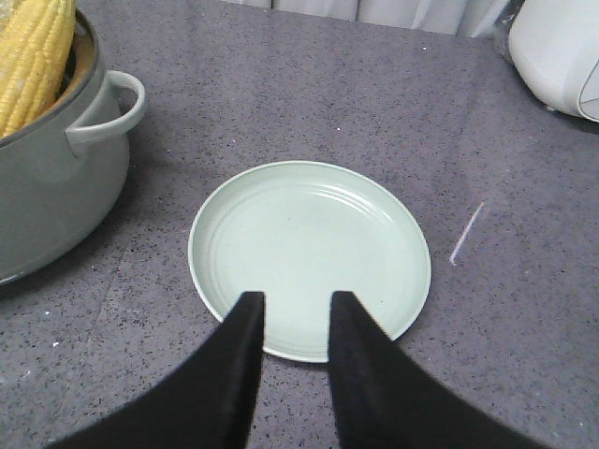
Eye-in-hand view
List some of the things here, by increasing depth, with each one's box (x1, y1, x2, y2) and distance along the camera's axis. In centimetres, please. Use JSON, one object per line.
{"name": "gray pot", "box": [0, 11, 146, 284], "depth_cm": 31.3}
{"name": "yellow corn cob", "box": [0, 0, 75, 138], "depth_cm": 32.6}
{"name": "light green plate", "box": [188, 161, 431, 362], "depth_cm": 41.3}
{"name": "white cylindrical container", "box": [509, 0, 599, 122], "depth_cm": 54.7}

